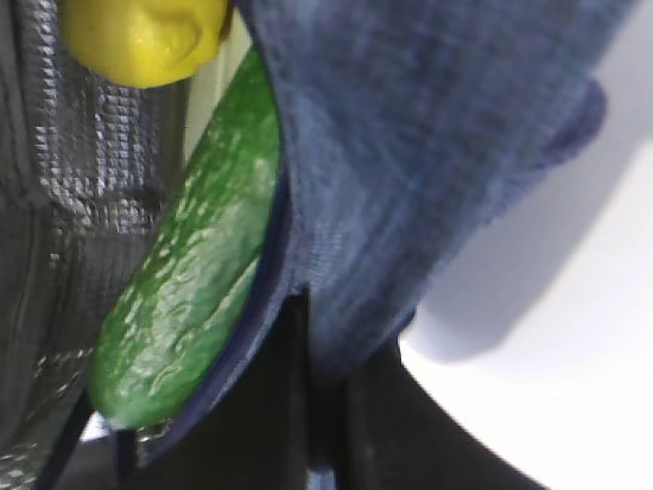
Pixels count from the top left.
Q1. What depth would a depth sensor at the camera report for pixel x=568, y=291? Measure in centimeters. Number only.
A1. 15.4

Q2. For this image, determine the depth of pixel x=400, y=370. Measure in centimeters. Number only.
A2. 8.9

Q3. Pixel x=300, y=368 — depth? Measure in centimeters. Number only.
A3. 9.0

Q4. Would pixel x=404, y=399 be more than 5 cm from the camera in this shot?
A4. Yes

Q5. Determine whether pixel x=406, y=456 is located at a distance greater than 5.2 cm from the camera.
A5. Yes

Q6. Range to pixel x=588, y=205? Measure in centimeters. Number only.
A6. 14.3

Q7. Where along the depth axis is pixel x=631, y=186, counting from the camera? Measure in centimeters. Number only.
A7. 13.3

